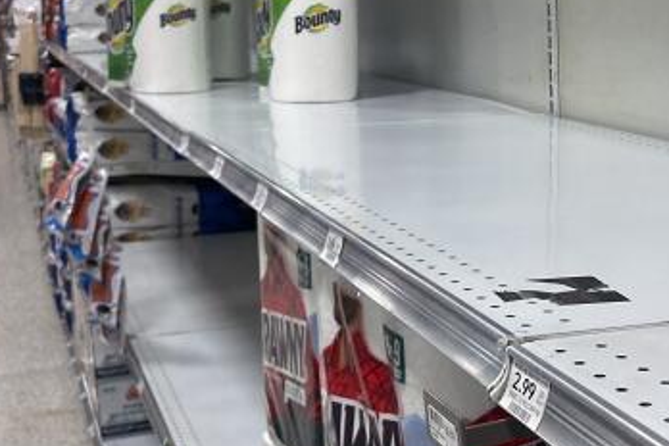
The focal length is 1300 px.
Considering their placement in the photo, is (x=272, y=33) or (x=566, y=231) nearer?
(x=566, y=231)

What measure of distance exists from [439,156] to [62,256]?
304 centimetres

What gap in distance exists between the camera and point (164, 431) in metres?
2.52

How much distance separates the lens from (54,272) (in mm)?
5333

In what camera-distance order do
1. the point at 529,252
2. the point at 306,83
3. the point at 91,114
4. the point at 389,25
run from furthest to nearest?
the point at 91,114 → the point at 389,25 → the point at 306,83 → the point at 529,252

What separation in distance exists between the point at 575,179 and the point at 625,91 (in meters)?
0.44

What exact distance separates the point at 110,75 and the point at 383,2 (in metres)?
0.61

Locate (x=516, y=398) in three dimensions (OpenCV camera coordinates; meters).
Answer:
(0.11, 0.11, 0.77)

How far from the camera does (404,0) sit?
2744 mm

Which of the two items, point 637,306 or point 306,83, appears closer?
point 637,306

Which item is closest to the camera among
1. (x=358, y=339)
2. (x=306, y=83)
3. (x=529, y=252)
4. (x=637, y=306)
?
(x=637, y=306)

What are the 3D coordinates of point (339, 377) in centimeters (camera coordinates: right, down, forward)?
(1, 16, 138)

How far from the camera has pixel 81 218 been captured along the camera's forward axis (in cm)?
374

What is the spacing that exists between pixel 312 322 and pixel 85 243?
2238 mm

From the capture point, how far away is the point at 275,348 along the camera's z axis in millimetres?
1682

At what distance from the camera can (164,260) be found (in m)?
3.49

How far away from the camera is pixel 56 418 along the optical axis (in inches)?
165

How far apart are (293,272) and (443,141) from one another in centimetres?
35

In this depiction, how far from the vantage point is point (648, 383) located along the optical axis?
0.71 meters

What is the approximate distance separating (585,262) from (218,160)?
782 mm

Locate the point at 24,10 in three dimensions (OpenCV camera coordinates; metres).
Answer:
(-1.68, -1.16, 7.29)

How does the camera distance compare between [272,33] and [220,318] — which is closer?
[272,33]

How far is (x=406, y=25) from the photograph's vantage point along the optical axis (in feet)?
9.01
